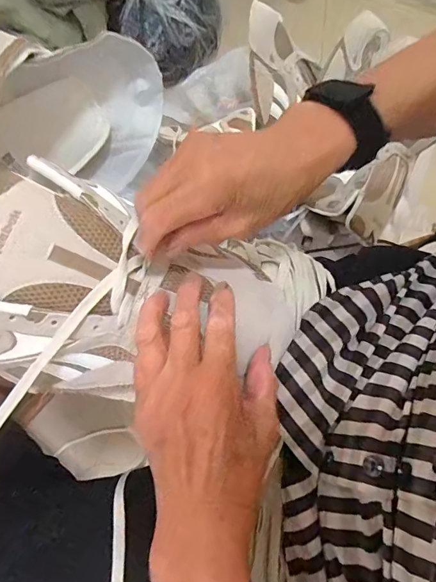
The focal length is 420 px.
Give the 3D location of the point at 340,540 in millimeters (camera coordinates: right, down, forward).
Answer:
(75, 152, 259)

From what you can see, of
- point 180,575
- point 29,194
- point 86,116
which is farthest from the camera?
point 86,116

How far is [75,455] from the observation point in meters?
0.70

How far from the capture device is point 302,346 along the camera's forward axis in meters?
0.29

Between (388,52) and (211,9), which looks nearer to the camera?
(388,52)

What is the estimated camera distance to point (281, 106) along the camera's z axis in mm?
579

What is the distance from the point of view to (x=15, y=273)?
266 mm

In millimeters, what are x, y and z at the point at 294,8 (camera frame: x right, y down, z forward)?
(189, -697, 1012)

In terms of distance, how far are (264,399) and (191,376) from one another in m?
0.06

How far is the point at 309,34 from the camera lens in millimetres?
1050

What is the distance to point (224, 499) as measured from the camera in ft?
0.74

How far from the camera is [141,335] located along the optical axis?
0.25 metres

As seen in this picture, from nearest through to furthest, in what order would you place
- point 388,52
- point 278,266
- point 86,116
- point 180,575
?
1. point 180,575
2. point 278,266
3. point 86,116
4. point 388,52

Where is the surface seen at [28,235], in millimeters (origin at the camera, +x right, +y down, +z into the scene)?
(-123, -36, 269)

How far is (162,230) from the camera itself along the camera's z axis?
254mm

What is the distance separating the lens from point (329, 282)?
342mm

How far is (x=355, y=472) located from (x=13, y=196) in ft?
0.89

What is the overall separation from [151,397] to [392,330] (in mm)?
174

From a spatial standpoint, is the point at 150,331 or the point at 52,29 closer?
the point at 150,331

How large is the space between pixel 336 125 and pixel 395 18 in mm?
1004

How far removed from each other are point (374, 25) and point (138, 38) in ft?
1.68

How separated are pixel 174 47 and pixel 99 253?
0.76 meters

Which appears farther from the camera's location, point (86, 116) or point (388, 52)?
point (388, 52)
